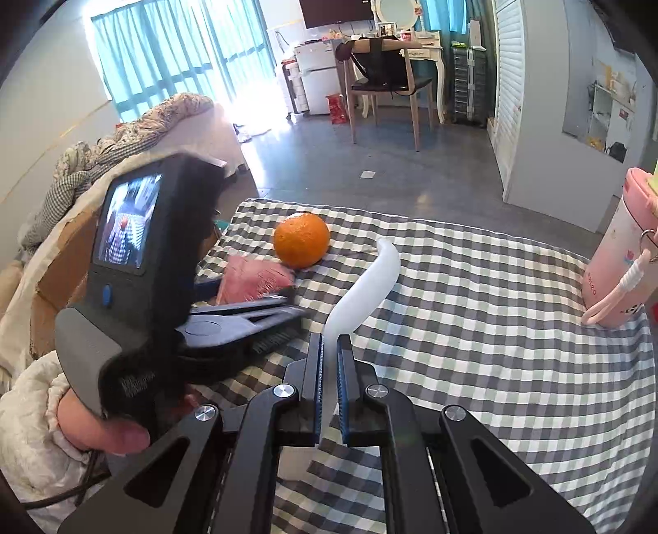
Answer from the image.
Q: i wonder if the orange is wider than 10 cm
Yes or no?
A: No
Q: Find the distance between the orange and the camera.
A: 22.8 cm
